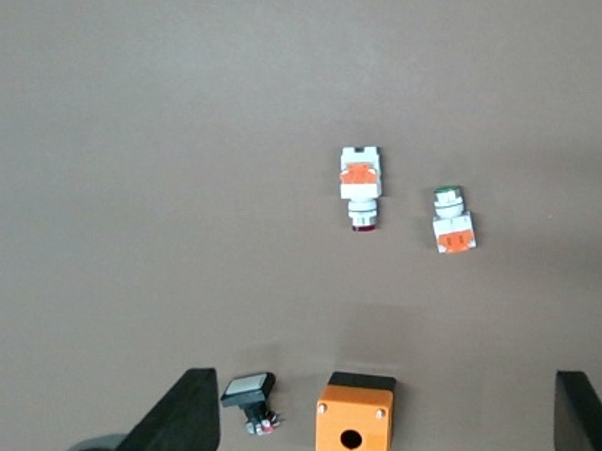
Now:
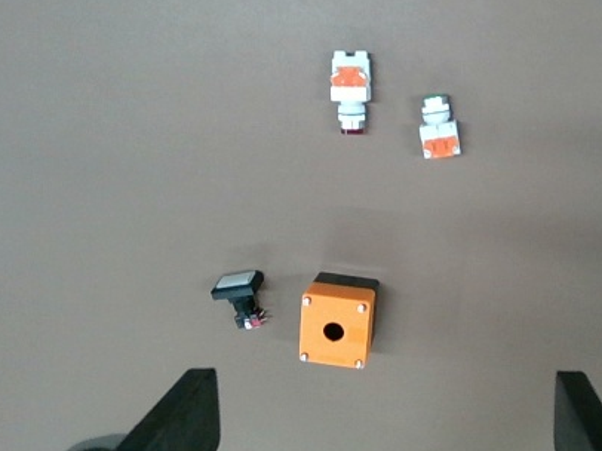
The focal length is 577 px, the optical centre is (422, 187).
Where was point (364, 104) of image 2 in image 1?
[374, 200]
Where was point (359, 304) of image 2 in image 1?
[377, 410]
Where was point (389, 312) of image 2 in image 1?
[407, 411]
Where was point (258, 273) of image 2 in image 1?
[269, 376]
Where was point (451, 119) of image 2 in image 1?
[465, 212]
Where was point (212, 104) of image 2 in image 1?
[219, 204]
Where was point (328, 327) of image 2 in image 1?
[345, 434]
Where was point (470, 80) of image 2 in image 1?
[483, 171]
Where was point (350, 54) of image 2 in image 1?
[359, 149]
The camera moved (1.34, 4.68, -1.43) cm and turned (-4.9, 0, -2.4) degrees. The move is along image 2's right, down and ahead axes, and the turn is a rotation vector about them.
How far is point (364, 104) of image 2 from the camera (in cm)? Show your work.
Match in image 1: (374, 200)
Lens distortion: small
Corrected for the turn = (374, 200) rotated by (4.9, 0, 2.4) degrees = (374, 149)
Disparity in y = 149 - 104 = 45 px
Pixels from centre = 149 - 187 = -38 px
Depth = (focal length * move down - pixels from centre * move ahead) / disparity = (577 * 4.68 - (-38) * (-1.43)) / 45 = (2700.36 - 54.34) / 45 = 2646.02 / 45 = 58.8 cm
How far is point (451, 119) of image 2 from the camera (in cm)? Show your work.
Match in image 1: (465, 212)
Lens distortion: small
Corrected for the turn = (465, 212) rotated by (4.9, 0, 2.4) degrees = (465, 164)
Disparity in y = 164 - 119 = 45 px
Pixels from centre = 164 - 187 = -23 px
Depth = (focal length * move down - pixels from centre * move ahead) / disparity = (577 * 4.68 - (-23) * (-1.43)) / 45 = (2700.36 - 32.89) / 45 = 2667.47 / 45 = 59.3 cm
